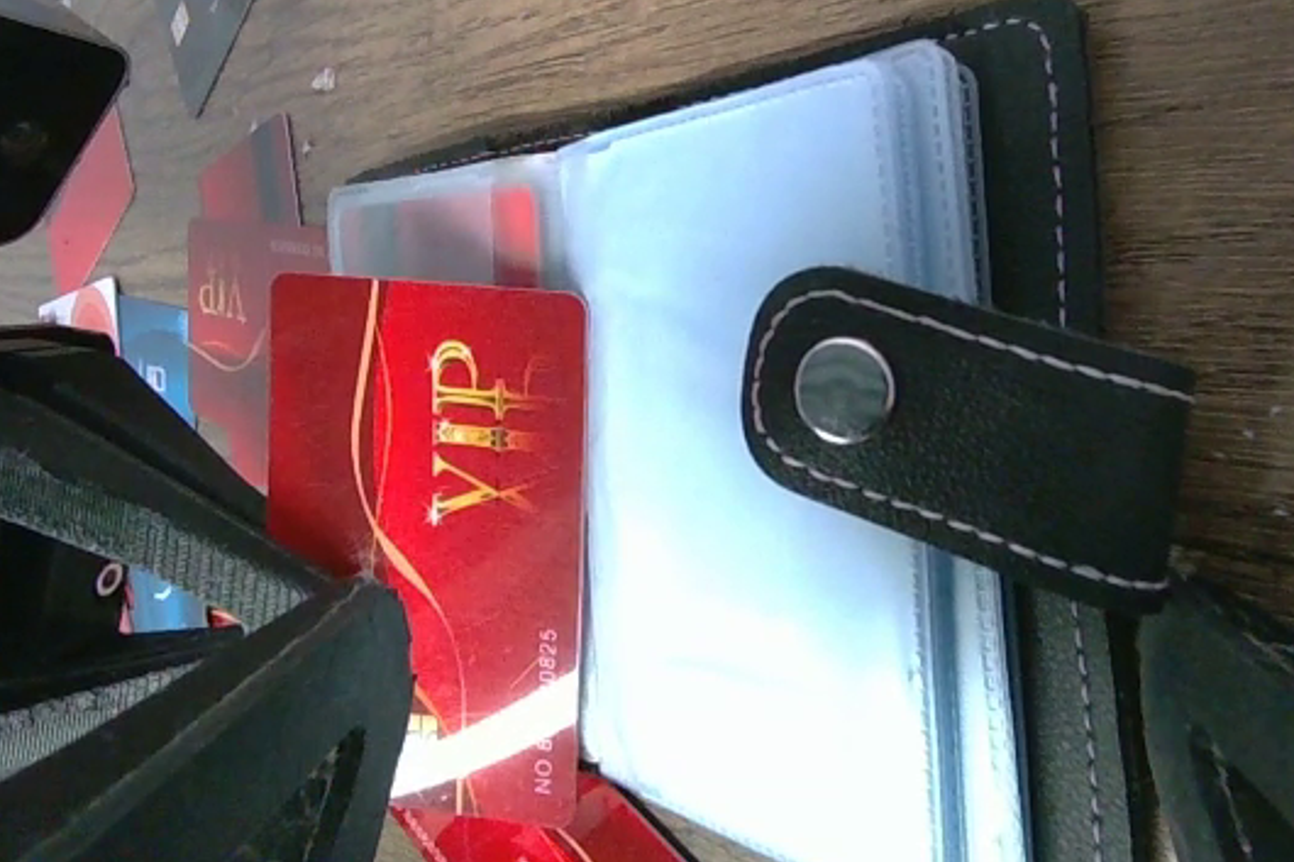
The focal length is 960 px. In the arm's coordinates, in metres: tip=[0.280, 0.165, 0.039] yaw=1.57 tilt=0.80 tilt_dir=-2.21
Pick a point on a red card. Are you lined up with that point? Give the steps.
Red card: pixel (435, 487)
Going straight down, the gripper lands at: (864, 596)
Gap right in the picture ≈ -0.074 m
Gap up in the picture ≈ 0.004 m
Picture right, in the arm's axes = (cos(yaw), sin(yaw)) = (cos(1.57), sin(1.57)) = (0.001, 1.000)
Picture up, in the arm's axes = (-sin(yaw), cos(yaw)) = (-1.000, 0.001)
Move = gap right × picture right + gap up × picture up = -0.074 × (0.001, 1.000) + 0.004 × (-1.000, 0.001) = (-0.004, -0.074) m
Goal = tip + move = (0.280, 0.165) + (-0.004, -0.074) = (0.276, 0.091) m
Distance to move = √((-0.004)² + (-0.074)²) = 0.074 m
Lined up (within 0.02 m)? 0.074 ≥ 0.02, so no
